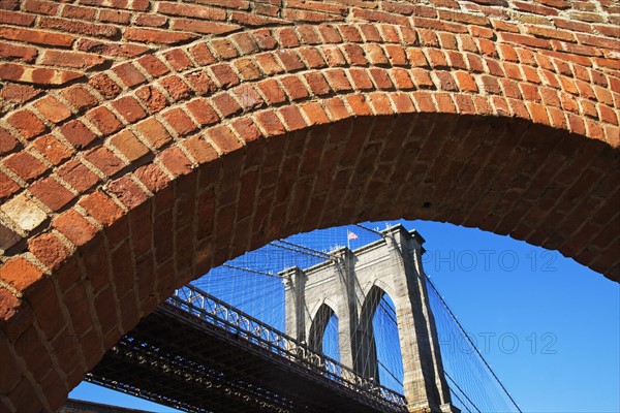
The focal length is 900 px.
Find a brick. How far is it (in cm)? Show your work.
Position in the image: (80, 27)
Opposite edges: (38, 22), (119, 33)
Size in the image = sqrt((119 - 38)^2 + (33 - 22)^2) = 82 px
Physical size ≈ 19.5 cm
Distance from the camera = focal length * physical size / size in the image = 900 * 19.5 / 82 = 214.0 cm
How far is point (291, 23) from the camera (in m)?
2.21
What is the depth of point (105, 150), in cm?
209.8
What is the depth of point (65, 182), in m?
2.08
